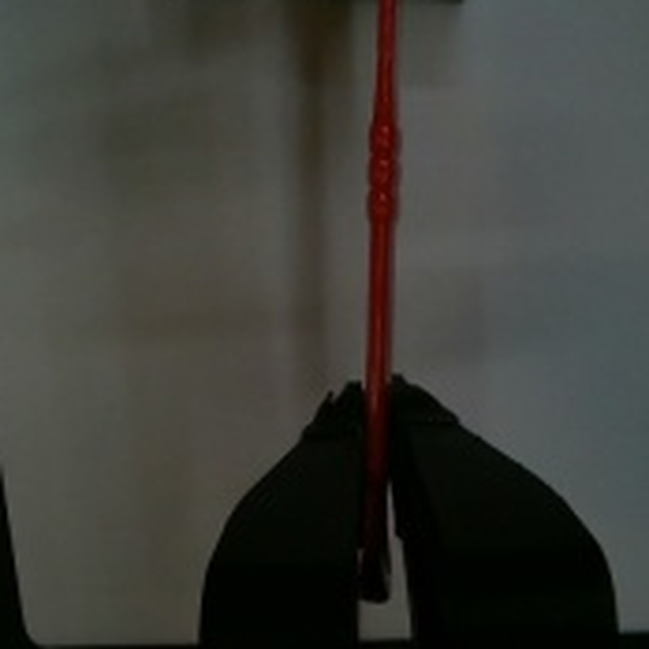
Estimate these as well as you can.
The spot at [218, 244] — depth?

18.2 centimeters

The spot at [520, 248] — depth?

17.2 centimeters

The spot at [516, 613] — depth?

7.0 centimeters

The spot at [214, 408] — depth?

19.0 centimeters

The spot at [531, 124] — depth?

16.7 centimeters

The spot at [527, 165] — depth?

16.8 centimeters

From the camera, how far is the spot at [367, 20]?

16.8 centimeters

